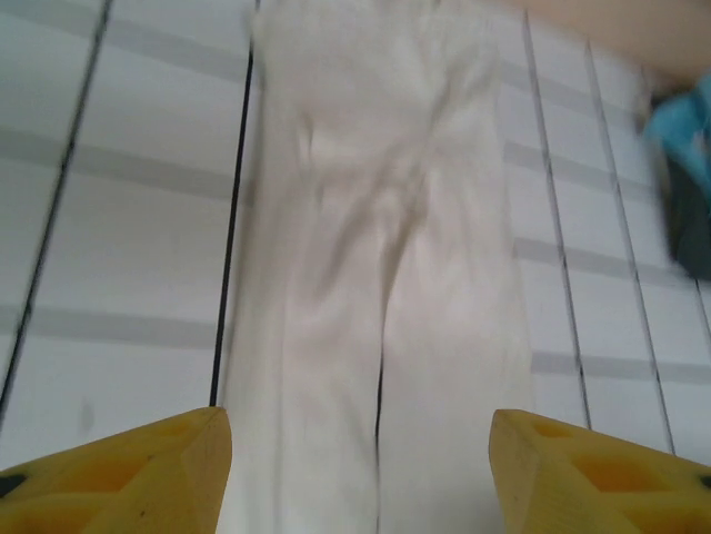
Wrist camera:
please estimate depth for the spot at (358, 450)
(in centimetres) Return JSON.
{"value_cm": 27.3}
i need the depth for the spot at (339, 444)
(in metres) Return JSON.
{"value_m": 0.270}
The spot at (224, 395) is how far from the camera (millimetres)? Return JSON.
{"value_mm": 253}
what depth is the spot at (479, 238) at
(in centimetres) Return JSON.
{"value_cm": 37.1}
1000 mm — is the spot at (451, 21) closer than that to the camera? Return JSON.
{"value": true}
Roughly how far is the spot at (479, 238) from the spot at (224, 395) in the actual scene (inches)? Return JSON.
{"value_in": 9.3}
